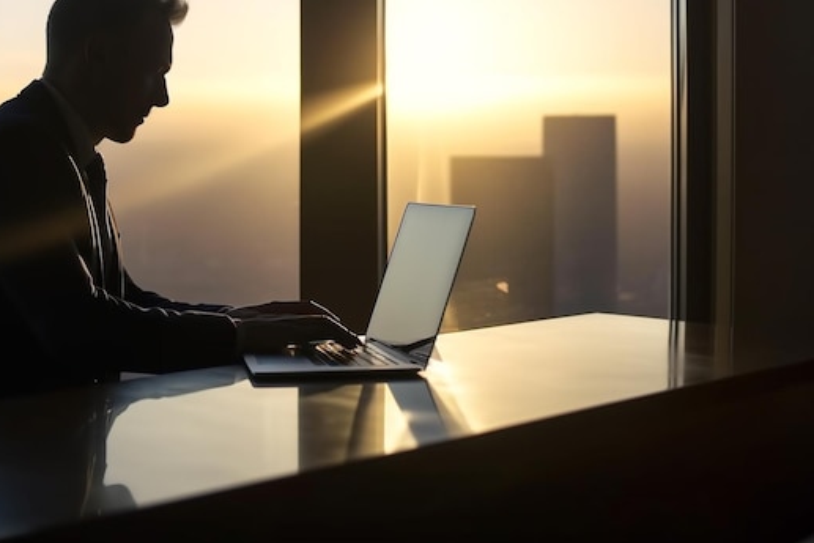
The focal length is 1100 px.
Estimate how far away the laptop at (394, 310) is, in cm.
177.5
